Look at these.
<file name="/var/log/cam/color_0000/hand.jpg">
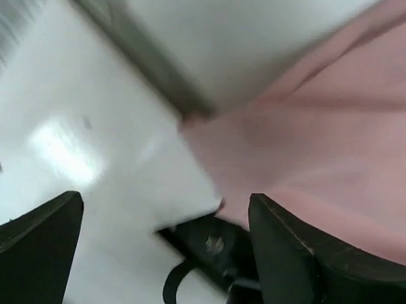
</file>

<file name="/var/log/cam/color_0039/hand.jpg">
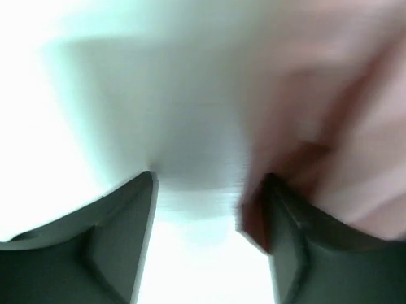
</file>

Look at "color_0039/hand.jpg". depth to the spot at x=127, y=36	10.1 cm
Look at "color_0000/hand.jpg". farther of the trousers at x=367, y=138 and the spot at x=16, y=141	The spot at x=16, y=141
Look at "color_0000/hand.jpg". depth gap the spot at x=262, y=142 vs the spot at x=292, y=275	14.5 cm
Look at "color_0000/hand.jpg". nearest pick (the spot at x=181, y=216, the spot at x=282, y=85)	The spot at x=282, y=85
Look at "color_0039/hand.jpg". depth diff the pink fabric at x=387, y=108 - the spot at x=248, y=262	-11.3 cm
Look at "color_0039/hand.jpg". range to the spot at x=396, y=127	12.0 cm
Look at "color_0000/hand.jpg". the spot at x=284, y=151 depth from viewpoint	23.8 cm
